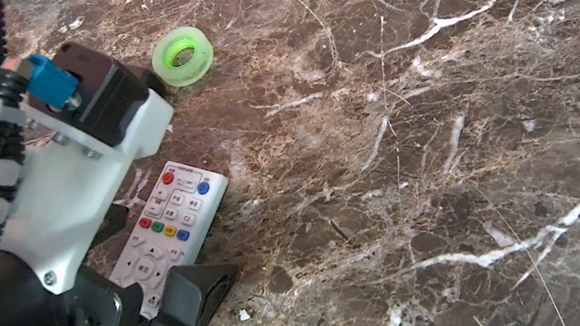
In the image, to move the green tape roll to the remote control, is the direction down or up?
down

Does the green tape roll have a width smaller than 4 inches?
yep

